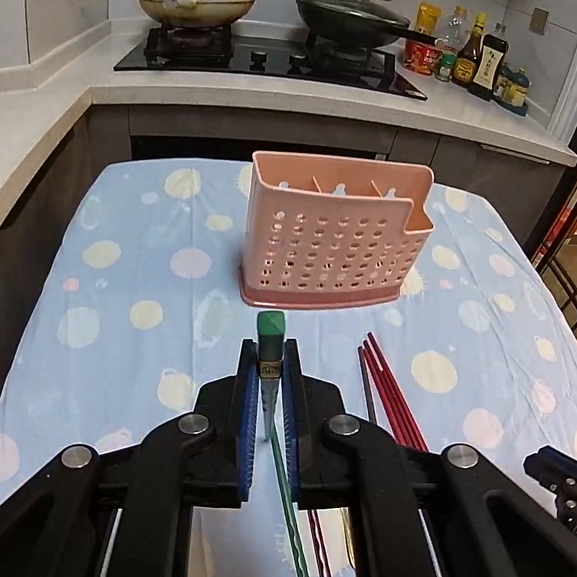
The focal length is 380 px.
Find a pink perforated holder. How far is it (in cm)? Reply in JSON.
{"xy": [318, 249], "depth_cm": 34.7}
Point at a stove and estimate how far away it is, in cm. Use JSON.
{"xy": [169, 50], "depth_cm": 85.2}
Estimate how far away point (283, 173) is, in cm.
35.7
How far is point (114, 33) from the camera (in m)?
1.07
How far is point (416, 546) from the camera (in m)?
0.04
